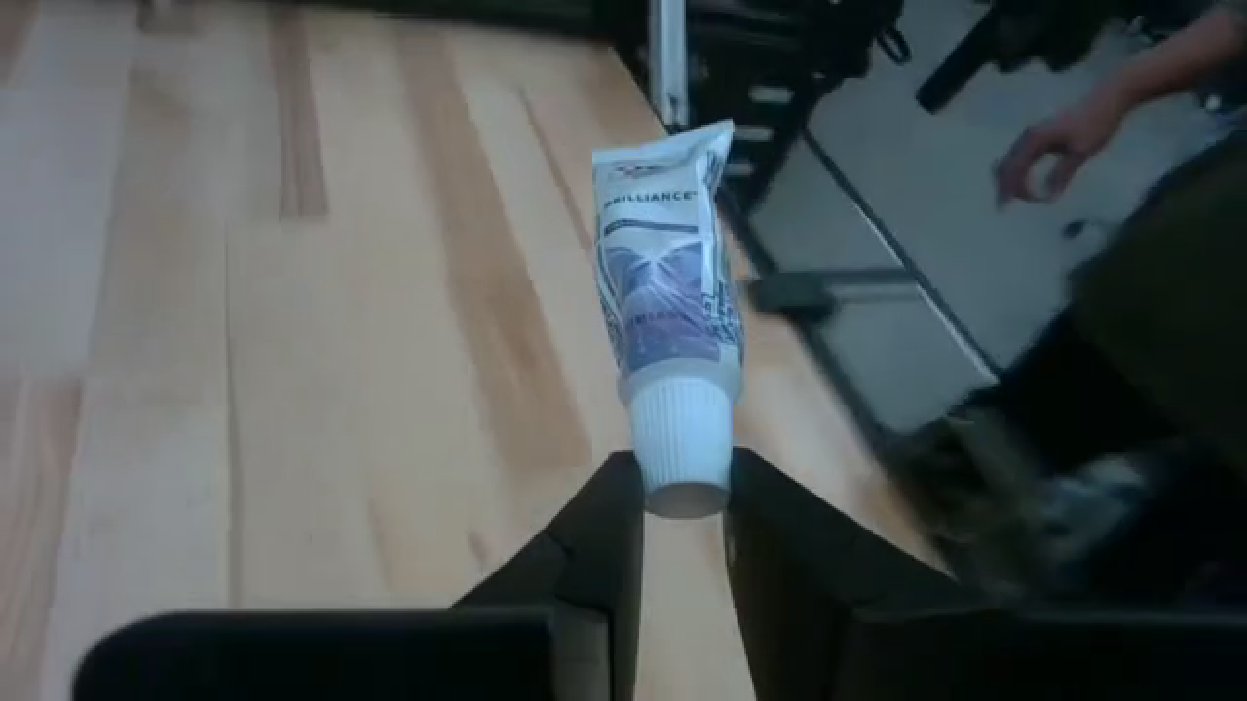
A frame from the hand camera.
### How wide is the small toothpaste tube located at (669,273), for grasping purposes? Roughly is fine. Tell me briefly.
Just about 1 inch.

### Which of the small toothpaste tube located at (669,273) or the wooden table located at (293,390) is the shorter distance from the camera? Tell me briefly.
The small toothpaste tube.

